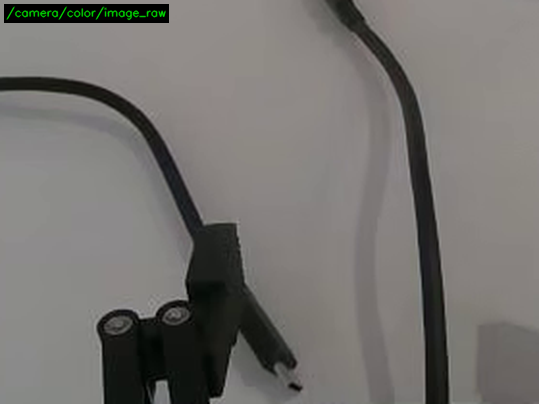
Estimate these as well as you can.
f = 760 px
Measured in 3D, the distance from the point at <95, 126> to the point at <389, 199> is 10.0 cm.
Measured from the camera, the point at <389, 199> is 20.8 cm away.
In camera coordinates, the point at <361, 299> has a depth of 19.2 cm.
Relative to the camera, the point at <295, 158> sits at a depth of 22.5 cm.
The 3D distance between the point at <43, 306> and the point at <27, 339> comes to 1.0 cm.
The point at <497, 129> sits 21.4 cm from the camera.
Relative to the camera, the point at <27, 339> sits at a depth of 20.8 cm.
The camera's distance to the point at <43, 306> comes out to 21.3 cm.
